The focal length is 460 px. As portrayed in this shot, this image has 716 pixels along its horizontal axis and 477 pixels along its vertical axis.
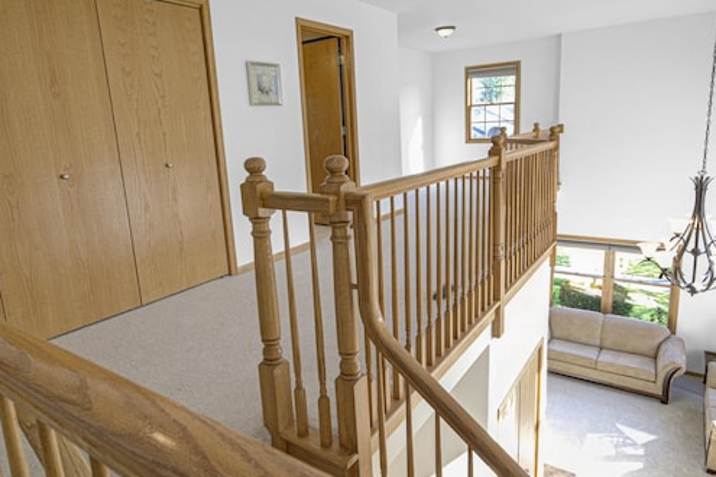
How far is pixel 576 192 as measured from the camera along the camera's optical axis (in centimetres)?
701

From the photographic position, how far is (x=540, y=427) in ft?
16.4

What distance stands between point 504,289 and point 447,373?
797 millimetres

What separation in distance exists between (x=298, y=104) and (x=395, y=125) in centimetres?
157

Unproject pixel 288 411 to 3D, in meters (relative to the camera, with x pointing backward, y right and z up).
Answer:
(-1.70, -0.25, -0.63)

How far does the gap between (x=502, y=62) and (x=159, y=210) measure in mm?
6269

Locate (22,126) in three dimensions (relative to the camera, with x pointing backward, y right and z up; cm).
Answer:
(-227, -168, 56)

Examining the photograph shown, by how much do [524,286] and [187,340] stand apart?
239 centimetres

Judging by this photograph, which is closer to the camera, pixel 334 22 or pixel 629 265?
pixel 334 22

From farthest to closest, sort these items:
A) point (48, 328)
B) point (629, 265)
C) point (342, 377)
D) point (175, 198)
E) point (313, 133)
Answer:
1. point (629, 265)
2. point (313, 133)
3. point (175, 198)
4. point (48, 328)
5. point (342, 377)

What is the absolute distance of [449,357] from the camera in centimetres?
224

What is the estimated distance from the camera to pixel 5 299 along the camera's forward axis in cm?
231

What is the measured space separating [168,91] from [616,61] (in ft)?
20.0

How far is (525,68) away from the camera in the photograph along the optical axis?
711 cm

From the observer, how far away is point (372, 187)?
148cm

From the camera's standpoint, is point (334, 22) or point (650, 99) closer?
point (334, 22)

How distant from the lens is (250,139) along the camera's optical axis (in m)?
3.39

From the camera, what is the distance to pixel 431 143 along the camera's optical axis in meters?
8.14

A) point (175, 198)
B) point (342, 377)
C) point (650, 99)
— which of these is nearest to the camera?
point (342, 377)

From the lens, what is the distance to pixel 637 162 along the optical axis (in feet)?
21.1

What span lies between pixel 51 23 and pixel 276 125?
62.3 inches

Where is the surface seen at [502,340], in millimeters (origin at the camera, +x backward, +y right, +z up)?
(-3121, 972, -680)

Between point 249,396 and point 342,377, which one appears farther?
point 249,396
